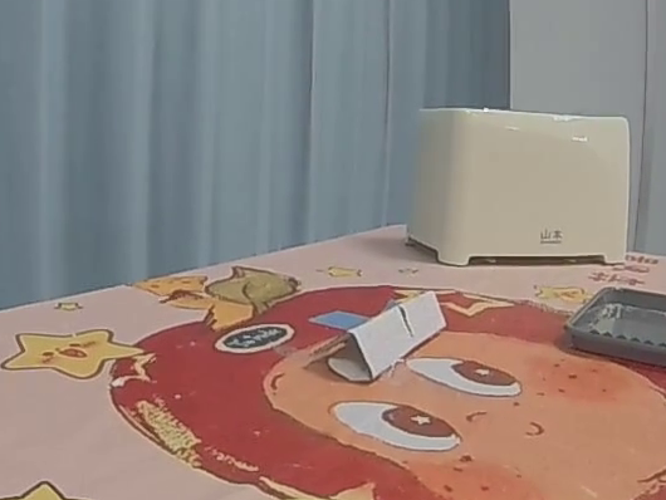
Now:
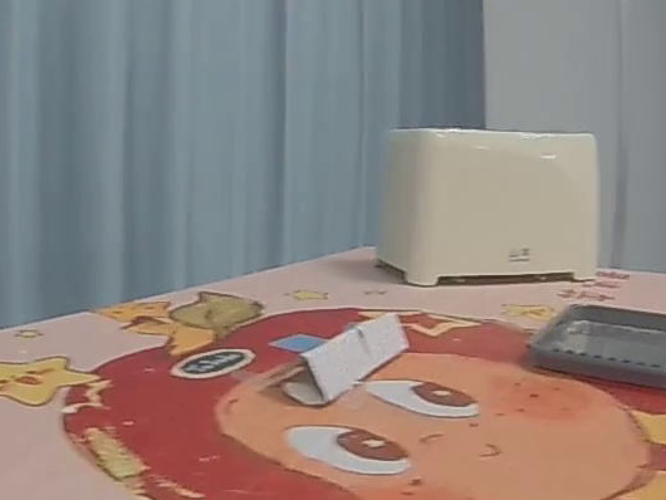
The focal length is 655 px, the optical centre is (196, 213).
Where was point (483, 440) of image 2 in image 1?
[526, 419]
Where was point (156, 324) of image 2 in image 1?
[194, 299]
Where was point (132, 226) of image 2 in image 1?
[159, 202]
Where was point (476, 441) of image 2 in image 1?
[521, 420]
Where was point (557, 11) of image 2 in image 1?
out of view
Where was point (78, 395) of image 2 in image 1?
[124, 368]
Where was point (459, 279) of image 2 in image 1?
[490, 259]
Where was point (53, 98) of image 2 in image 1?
[82, 73]
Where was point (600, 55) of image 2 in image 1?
[626, 38]
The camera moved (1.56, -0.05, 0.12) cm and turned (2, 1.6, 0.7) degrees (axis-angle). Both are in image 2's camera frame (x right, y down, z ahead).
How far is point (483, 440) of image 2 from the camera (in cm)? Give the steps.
Match in image 1: (526, 419)
Lens distortion: too large to triangulate
Depth by eye ≈ 28.0 cm
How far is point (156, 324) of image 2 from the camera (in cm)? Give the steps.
Match in image 1: (194, 299)
Lens distortion: small
Corrected for the turn = (194, 299) rotated by (-2, -1.6, -0.7) degrees = (177, 323)
Shift in x = 177 - 156 = 21 px
Pixels from centre = 177 - 196 = -19 px
Depth = (focal length * move right - pixels from centre * move ahead) / shift = (655 * 1.56 - (-19) * 0.12) / 21 = (1021.8 - (-2.28)) / 21 = 1024.08 / 21 = 48.8 cm
